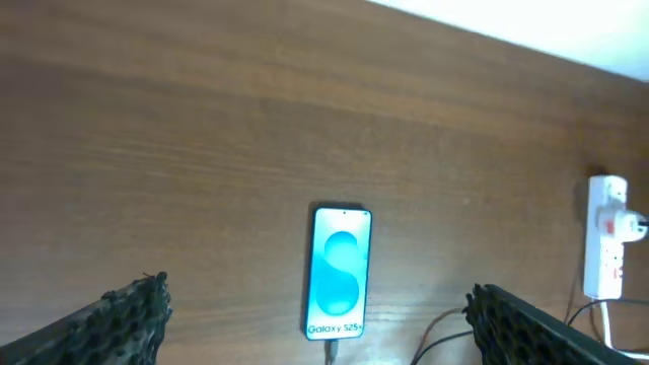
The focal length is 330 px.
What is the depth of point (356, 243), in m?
0.404
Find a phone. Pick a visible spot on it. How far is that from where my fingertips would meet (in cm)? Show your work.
Where the fingertips would meet: at (321, 299), depth ≈ 9.5 cm
Phone: at (337, 298), depth ≈ 39.6 cm
Ahead = object depth − fingertip depth = 39.6 − 9.5 = 30.1 cm
Right of the fingertips ≈ 1.5 cm
Down from the fingertips ≈ 10.5 cm
Total distance = √(ahead² + right² + down²) = √(30.1² + 1.5² + 10.5²) = 31.9 cm
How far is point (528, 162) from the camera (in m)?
0.515
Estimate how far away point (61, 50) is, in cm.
31.5
